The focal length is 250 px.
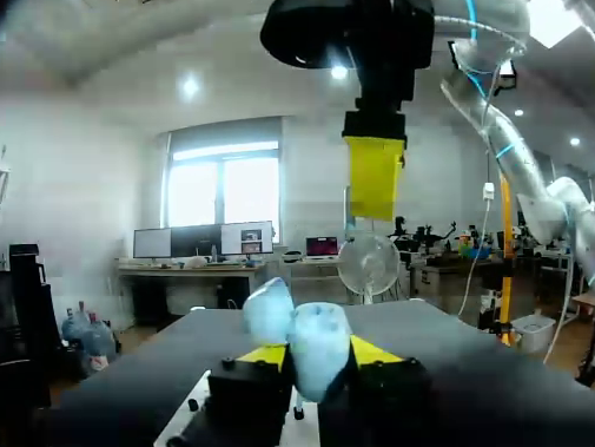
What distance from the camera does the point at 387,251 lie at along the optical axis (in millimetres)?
1211

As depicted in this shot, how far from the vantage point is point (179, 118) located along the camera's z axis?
2.713 metres

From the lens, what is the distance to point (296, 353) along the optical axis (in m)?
0.094

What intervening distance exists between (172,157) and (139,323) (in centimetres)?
220.3

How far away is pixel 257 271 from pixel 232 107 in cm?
192.4

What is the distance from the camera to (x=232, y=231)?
2.512 meters

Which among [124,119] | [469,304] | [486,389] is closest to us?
[486,389]

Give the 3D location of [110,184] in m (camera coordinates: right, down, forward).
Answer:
(-2.143, -0.491, 2.214)

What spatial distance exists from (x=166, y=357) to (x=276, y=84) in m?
2.621

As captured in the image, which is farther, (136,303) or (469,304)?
(136,303)

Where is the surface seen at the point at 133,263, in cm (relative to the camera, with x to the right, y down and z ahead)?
(-198.3, 42.9, 248.6)

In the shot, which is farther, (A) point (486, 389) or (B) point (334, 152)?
(B) point (334, 152)

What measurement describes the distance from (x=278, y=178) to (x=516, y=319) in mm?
2848

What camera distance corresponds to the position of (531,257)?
1343 mm

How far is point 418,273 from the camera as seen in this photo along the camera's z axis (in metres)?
1.632

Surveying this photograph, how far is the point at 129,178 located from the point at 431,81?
3724 millimetres

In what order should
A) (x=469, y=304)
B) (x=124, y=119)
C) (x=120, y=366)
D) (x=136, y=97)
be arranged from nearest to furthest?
(x=120, y=366)
(x=469, y=304)
(x=136, y=97)
(x=124, y=119)

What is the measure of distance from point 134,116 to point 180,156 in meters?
0.893

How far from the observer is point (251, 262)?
7.654 ft

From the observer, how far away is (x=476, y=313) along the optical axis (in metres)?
1.399

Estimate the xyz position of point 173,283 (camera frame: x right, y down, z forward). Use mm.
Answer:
(-1496, 684, 2650)

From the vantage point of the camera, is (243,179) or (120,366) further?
(243,179)

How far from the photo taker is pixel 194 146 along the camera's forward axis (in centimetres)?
301.0
